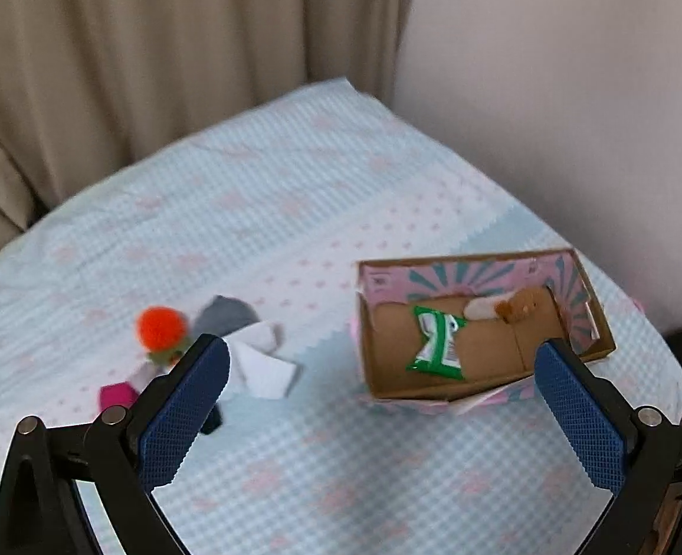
Tell me: the spot at 609,361 or the spot at 394,533, which is nearer the camera? Use a full sentence.
Between the spot at 609,361 and the spot at 394,533, the one more in the foreground is the spot at 394,533.
camera to the spot at 524,144 distance pls
[millimeters] No need to be exact. Use a full sentence.
The spot at 524,144 appears at a camera distance of 683 mm.
How far off is the spot at 668,87 from whoever took this picture, in millimeters? No need to be exact. Use a full sentence.
The spot at 668,87 is at a depth of 340 mm.
What's the camera depth reading for the spot at 170,358, in millimeters? No need to be exact. Use a full sentence.
Looking through the camera, the spot at 170,358 is about 482 mm away.
